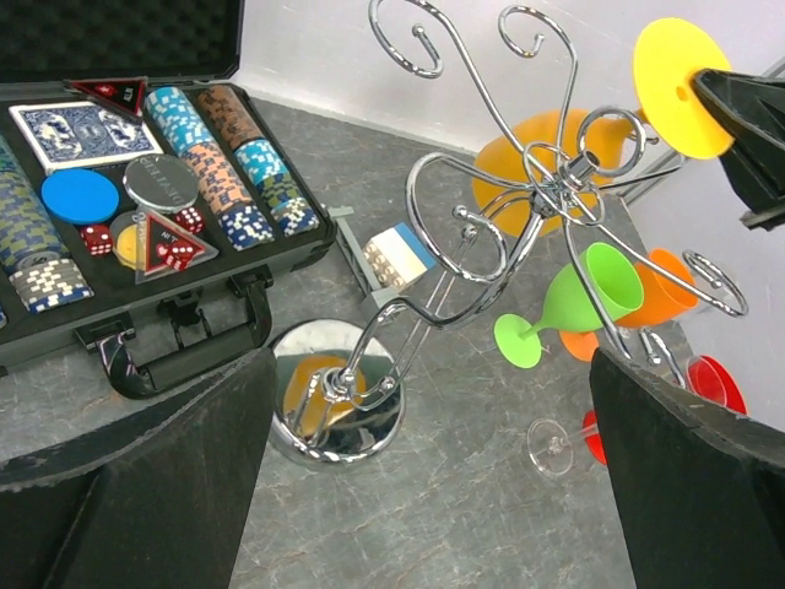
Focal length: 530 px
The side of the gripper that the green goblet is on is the right.
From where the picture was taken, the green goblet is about 572 mm away.
